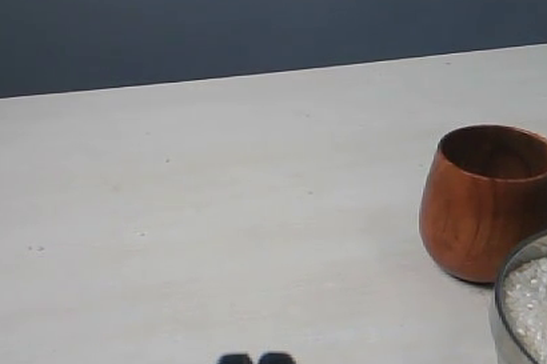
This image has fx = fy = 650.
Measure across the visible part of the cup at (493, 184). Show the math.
Real size ≈ 9.7 cm
Endpoints: (474, 283), (505, 126)
Size in pixels = √((505 - 474)² + (283 - 126)²) = 160 px
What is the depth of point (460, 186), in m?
0.359
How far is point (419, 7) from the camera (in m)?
0.948
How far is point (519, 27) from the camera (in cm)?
98.6
